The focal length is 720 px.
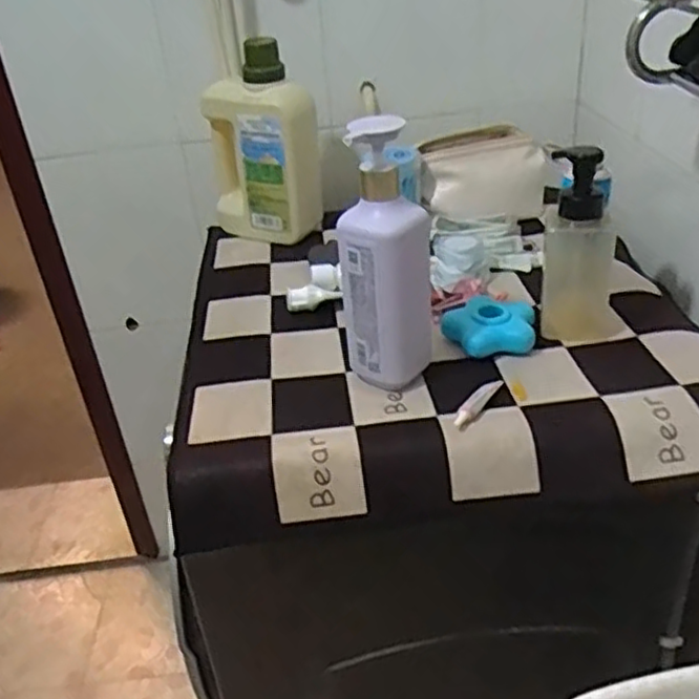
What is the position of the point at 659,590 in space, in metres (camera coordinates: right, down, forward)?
(0.348, 0.270, 0.813)

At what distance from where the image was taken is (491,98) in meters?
1.212

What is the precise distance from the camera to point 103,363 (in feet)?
4.440

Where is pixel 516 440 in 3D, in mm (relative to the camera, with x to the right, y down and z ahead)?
(155, 84, 671)

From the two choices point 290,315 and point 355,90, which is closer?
point 290,315

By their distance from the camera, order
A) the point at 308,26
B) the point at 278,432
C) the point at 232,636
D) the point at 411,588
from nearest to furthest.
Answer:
1. the point at 278,432
2. the point at 411,588
3. the point at 232,636
4. the point at 308,26

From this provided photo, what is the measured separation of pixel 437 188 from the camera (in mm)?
1025

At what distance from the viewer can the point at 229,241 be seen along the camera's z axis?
1074mm

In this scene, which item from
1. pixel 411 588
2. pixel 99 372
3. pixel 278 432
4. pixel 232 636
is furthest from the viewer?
pixel 99 372

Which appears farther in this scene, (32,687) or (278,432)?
(32,687)

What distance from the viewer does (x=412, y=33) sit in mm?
1131

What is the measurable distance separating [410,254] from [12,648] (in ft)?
4.222

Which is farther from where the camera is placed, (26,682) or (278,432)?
(26,682)

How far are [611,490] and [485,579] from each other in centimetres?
16.3

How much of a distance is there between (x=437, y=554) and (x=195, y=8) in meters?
0.793

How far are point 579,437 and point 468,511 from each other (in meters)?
0.130

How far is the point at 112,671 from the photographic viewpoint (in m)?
1.424

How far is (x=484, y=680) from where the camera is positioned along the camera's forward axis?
0.843 meters

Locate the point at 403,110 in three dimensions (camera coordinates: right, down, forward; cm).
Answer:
(8.8, -39.1, 118.4)

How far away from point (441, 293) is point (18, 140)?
2.492 ft

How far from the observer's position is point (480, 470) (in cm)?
66.2

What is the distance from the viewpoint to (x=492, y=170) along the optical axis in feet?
3.333

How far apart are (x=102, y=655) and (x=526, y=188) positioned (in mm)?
1223
